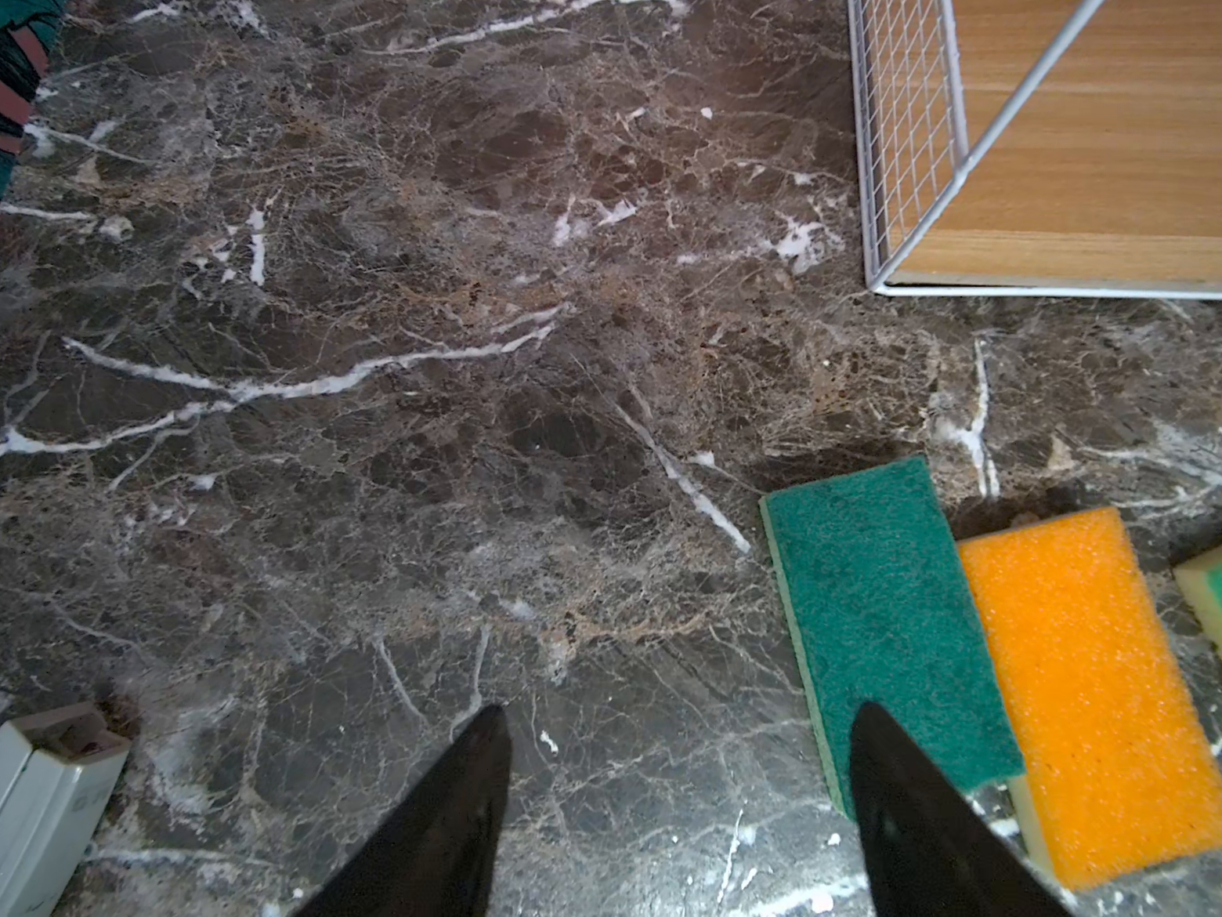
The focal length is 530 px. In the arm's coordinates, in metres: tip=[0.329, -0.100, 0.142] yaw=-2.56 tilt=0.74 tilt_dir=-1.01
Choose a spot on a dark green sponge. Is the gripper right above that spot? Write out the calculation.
Dark green sponge: at (875, 613)
Spot straight below the gripper: (663, 652)
Error right in the picture ≈ 0.083 m
Error up in the picture ≈ 0.015 m
Picture right, in the arm's axes = (cos(yaw), sin(yaw)) = (cos(-2.56), sin(-2.56)) = (-0.836, -0.549)
Picture up, in the arm's axes = (-sin(yaw), cos(yaw)) = (0.549, -0.836)
Move = error right × picture right + error up × picture up = 0.083 × (-0.836, -0.549) + 0.015 × (0.549, -0.836) = (-0.061, -0.058) m
Goal = tip + move = (0.329, -0.100) + (-0.061, -0.058) = (0.268, -0.158) m
Length of the move = √((-0.061)² + (-0.058)²) = 0.084 m
Lined up (within 0.02 m)? 0.084 ≥ 0.02, so no
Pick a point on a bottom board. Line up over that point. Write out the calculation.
Bottom board: at (1200, 140)
Spot straight below the gripper: (663, 652)
Error right in the picture ≈ 0.268 m
Error up in the picture ≈ 0.224 m
Picture right, in the arm's axes = (cos(yaw), sin(yaw)) = (cos(-2.56), sin(-2.56)) = (-0.836, -0.549)
Picture up, in the arm's axes = (-sin(yaw), cos(yaw)) = (0.549, -0.836)
Move = error right × picture right + error up × picture up = 0.268 × (-0.836, -0.549) + 0.224 × (0.549, -0.836) = (-0.101, -0.334) m
Goal = tip + move = (0.329, -0.100) + (-0.101, -0.334) = (0.228, -0.434) m
Length of the move = √((-0.101)² + (-0.334)²) = 0.349 m
Lined up to begin with (within 0.02 m)? 0.349 ≥ 0.02, so no
